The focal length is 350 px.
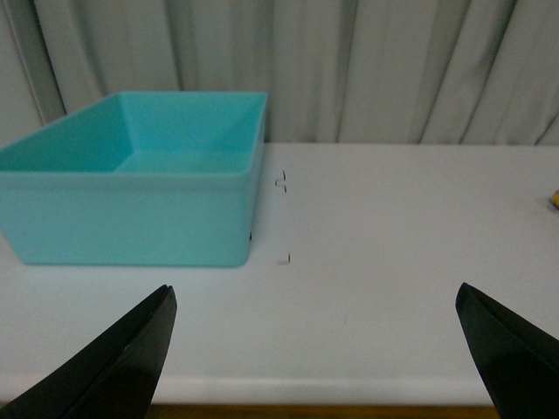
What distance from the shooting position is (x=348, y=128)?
23.94 inches

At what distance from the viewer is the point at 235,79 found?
56.7 centimetres

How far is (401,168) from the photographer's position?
59.4 centimetres

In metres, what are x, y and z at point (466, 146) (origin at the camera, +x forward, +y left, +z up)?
(0.653, -0.354, 0.129)

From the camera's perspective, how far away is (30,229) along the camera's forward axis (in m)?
0.339

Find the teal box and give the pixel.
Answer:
(132, 214)

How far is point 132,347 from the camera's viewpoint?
0.076 meters

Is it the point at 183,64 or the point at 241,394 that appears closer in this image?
the point at 241,394

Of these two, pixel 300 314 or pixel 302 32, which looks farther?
pixel 302 32

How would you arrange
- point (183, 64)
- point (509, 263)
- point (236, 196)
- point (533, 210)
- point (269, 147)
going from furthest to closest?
point (269, 147) > point (183, 64) > point (533, 210) > point (509, 263) > point (236, 196)

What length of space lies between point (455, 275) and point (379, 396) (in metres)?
0.174

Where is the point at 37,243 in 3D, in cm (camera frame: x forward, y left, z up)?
(35.0, 24.4, -3.0)

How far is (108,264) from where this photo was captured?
1.196 feet

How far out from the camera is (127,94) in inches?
22.02

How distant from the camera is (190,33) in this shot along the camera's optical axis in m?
0.535

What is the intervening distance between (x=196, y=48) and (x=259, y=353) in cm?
46.9

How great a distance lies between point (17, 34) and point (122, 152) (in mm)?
213

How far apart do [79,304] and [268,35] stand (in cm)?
45.1
